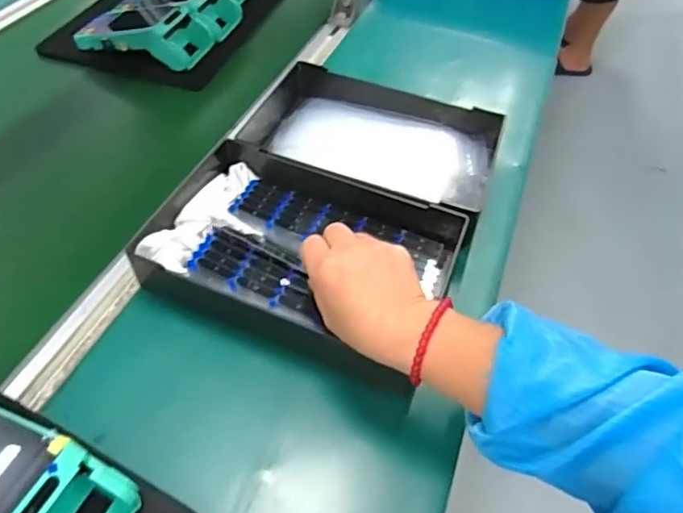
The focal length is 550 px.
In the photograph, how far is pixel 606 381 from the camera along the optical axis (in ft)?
1.091

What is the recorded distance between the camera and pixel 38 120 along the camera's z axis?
687 mm

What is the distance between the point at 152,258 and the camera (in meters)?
0.469

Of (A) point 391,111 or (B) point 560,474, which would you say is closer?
(B) point 560,474

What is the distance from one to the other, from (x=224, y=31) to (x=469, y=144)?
40.2 cm

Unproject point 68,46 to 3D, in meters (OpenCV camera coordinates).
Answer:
(-0.373, -0.290, 0.737)

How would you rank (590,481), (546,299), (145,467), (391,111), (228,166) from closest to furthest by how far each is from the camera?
(590,481), (145,467), (228,166), (391,111), (546,299)

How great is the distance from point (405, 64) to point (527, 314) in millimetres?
517

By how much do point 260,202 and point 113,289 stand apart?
154 mm

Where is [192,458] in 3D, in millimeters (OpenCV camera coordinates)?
(-111, 147, 440)

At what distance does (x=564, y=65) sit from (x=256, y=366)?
2.042 metres

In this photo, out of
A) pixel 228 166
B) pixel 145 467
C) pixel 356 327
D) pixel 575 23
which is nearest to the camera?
pixel 356 327

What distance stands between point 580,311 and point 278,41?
101.2 centimetres

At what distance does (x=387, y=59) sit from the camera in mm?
780

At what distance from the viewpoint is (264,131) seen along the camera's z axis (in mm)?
603

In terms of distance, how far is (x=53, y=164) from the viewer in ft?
2.237

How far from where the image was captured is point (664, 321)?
4.034ft

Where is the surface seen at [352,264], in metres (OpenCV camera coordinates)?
(0.008, 0.003, 0.387)

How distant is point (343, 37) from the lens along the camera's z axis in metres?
0.794

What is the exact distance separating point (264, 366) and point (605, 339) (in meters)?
1.087

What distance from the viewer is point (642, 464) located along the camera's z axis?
12.21 inches

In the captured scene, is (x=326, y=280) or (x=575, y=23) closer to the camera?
(x=326, y=280)
